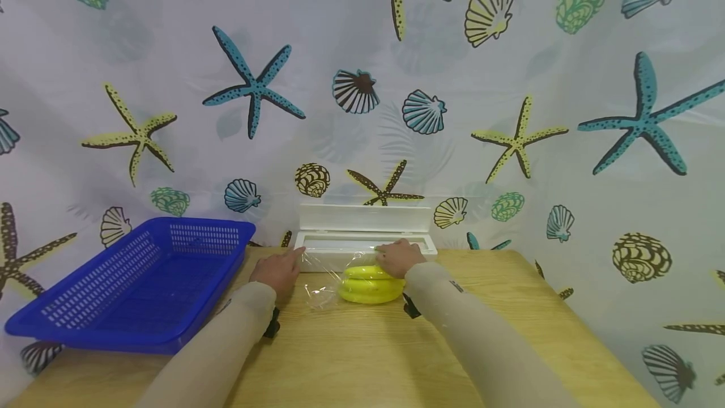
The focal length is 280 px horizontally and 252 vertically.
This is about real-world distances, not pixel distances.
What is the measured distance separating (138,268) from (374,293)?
529 millimetres

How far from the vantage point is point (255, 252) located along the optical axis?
2.379 ft

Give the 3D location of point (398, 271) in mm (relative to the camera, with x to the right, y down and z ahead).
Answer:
(72, 144, 538)

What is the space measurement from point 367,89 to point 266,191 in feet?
1.150

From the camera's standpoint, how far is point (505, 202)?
738mm

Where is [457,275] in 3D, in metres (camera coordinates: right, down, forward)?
(0.253, 0.210, 0.743)

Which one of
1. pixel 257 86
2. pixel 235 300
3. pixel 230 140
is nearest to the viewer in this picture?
pixel 235 300

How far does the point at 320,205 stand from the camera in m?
0.702

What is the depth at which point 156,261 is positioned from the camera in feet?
2.225

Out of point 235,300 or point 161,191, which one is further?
point 161,191

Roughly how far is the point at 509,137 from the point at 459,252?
365mm

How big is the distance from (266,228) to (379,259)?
1.090ft

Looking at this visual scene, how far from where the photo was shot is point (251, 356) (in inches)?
19.53

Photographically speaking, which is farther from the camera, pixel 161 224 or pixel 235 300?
pixel 161 224

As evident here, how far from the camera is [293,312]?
0.587 meters

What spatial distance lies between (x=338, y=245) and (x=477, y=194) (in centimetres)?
38.2

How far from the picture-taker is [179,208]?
698 millimetres

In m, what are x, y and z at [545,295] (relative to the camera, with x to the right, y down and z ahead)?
(0.433, 0.241, 0.666)

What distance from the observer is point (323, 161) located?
65.0 cm

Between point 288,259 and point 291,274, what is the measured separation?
0.033 m

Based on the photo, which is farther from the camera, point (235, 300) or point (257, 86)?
point (257, 86)

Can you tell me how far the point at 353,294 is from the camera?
1.945 ft

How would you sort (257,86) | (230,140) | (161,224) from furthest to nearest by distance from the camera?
(161,224)
(230,140)
(257,86)
